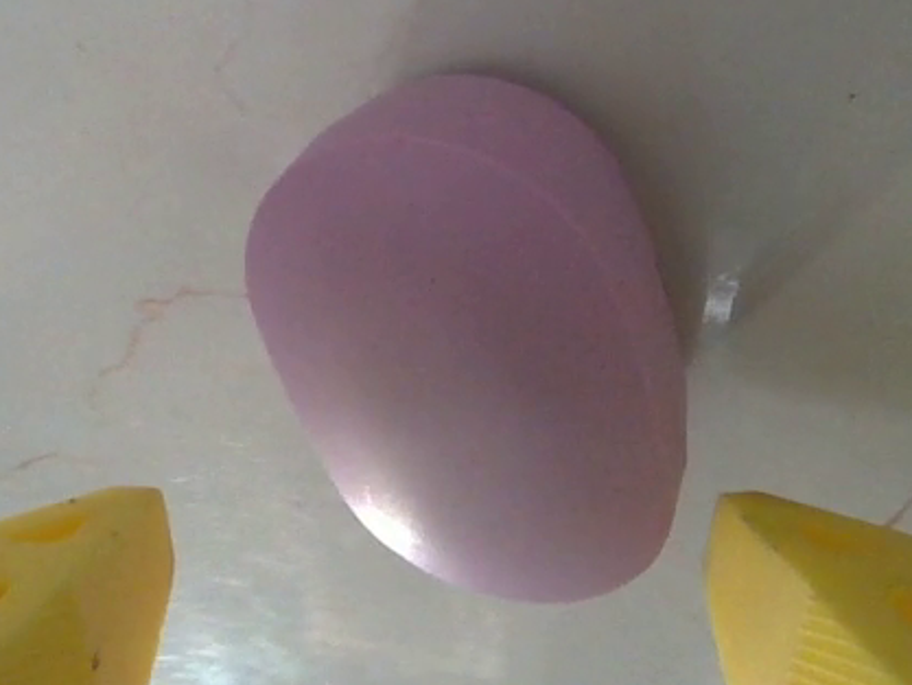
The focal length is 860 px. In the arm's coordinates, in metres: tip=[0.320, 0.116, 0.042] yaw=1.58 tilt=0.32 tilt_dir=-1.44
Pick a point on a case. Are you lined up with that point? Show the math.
Case: at (473, 335)
Where the gripper would land: (443, 519)
Gap right in the picture ≈ 0.002 m
Gap up in the picture ≈ 0.025 m
Picture right, in the arm's axes = (cos(yaw), sin(yaw)) = (cos(1.58), sin(1.58)) = (-0.009, 1.000)
Picture up, in the arm's axes = (-sin(yaw), cos(yaw)) = (-1.000, -0.009)
Move = gap right * picture right + gap up * picture up = 0.002 * (-0.009, 1.000) + 0.025 * (-1.000, -0.009) = (-0.025, 0.002) m
New position = tip + move = (0.320, 0.116) + (-0.025, 0.002) = (0.295, 0.118) m
Length of the move = sqrt((-0.025)^2 + 0.002^2) = 0.025 m
Lined up (within 0.02 m)? 0.025 >= 0.02, so no
